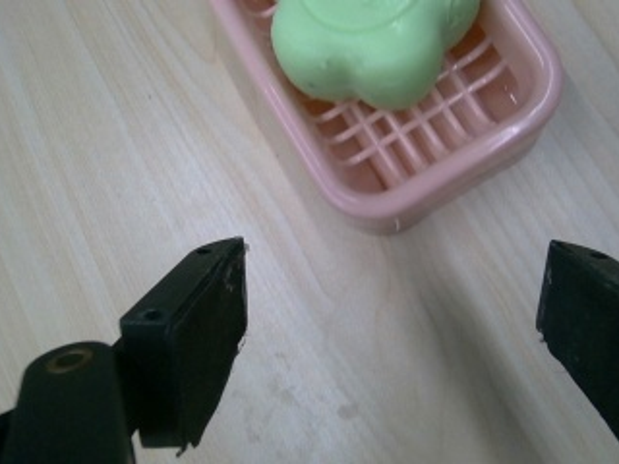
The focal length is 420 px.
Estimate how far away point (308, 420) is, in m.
0.160
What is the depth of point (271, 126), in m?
0.174
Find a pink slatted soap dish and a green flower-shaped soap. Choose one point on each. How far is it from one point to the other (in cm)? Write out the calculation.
Pink slatted soap dish: pixel (389, 161), depth: about 14.8 cm
Green flower-shaped soap: pixel (362, 49), depth: about 11.7 cm
Gap across the image: about 2.8 cm
Depth gap = 14.8 - 11.7 = 3.1 cm
Straight-line distance = sqrt(gap across the image^2 + depth gap^2) = sqrt(2.8^2 + 3.1^2) = 4.2 cm
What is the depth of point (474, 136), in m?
0.143
